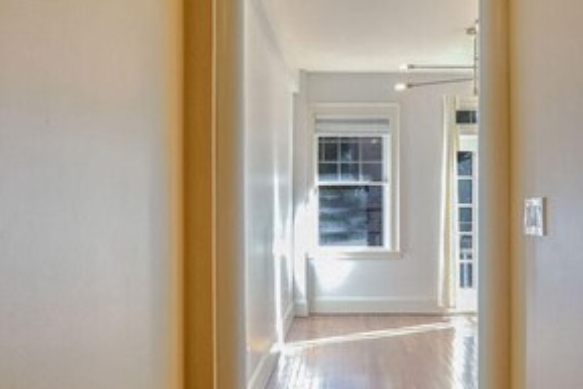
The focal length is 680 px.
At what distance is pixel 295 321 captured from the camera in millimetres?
7467

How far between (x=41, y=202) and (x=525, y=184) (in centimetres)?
156

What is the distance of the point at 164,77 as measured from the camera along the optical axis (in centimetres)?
217

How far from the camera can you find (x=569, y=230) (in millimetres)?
1803

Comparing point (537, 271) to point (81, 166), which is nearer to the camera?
point (81, 166)

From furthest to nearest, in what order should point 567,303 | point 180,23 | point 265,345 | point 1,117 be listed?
1. point 265,345
2. point 180,23
3. point 567,303
4. point 1,117

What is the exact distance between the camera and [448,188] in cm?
771

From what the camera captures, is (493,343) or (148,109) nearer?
(148,109)

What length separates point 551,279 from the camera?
196 centimetres

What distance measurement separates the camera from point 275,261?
5.90m

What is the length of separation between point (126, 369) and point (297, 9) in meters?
4.06

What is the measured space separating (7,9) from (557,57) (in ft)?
4.77

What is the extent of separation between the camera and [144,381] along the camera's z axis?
76.1 inches

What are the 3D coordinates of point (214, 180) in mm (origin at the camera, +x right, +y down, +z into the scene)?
(-268, -49, 2471)

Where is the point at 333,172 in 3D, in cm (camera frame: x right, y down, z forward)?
(51, -25, 791)

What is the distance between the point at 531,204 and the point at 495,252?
1.09ft

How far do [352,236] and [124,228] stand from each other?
6278mm

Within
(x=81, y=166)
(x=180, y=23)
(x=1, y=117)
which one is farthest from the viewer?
(x=180, y=23)

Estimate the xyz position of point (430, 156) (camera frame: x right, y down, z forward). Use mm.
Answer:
(1624, -443, 7809)

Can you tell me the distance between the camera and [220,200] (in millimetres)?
2486

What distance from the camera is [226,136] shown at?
2.50 m

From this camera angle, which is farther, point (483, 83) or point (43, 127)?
point (483, 83)

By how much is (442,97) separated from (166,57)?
19.8 ft
